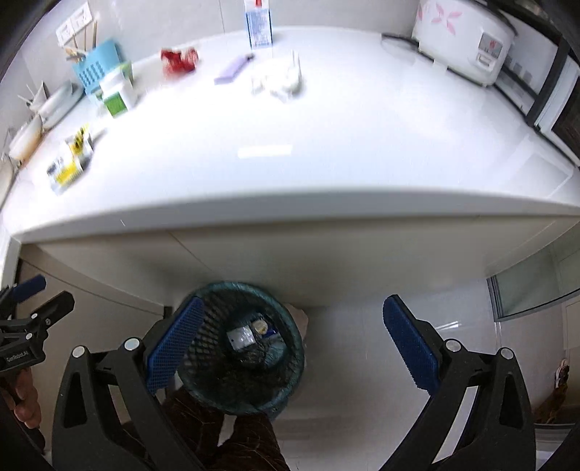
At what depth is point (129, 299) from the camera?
1.946 ft

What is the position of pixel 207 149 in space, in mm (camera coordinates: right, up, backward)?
(-73, 72, -165)

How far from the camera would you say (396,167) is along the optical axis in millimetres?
155

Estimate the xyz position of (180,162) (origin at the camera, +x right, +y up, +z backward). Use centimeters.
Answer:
(-9.5, 6.0, -16.0)

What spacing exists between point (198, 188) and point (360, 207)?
121mm

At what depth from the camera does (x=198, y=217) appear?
0.164 m

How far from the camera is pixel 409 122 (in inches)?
7.21

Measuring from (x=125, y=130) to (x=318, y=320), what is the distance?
0.906 metres

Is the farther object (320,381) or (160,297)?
(320,381)

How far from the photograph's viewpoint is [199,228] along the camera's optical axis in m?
0.225

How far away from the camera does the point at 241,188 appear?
0.480 feet

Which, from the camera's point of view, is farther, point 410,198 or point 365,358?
point 365,358

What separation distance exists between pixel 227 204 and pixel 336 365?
89.1 centimetres

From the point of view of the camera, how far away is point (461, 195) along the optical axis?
150 mm

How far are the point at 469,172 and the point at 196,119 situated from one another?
10.67 inches

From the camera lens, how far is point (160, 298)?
67.1 centimetres

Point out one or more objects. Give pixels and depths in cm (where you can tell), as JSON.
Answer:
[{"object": "counter", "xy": [326, 152], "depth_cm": 16.0}, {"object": "white rice cooker", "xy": [467, 39]}]

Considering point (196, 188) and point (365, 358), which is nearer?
point (196, 188)
